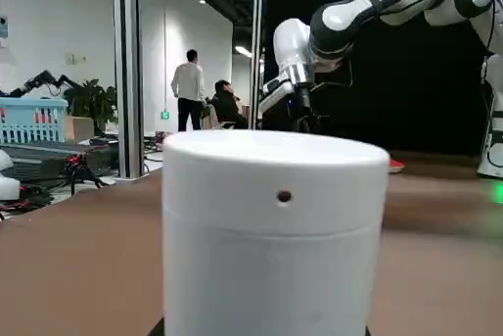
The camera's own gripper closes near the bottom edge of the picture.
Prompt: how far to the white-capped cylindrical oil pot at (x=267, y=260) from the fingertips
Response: approx 8.2 centimeters

